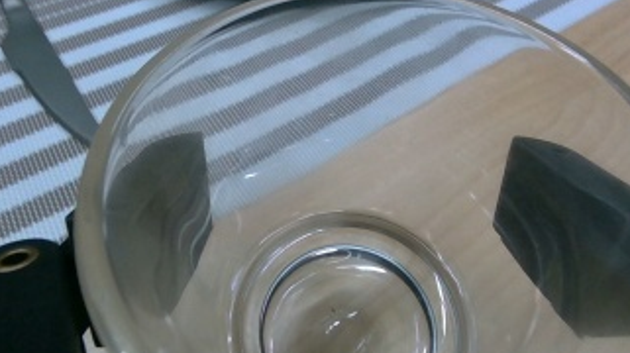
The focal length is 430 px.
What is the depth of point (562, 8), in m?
0.248
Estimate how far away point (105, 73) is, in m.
0.207
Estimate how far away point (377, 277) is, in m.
0.140
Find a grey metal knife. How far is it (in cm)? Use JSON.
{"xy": [34, 61], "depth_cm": 20.8}
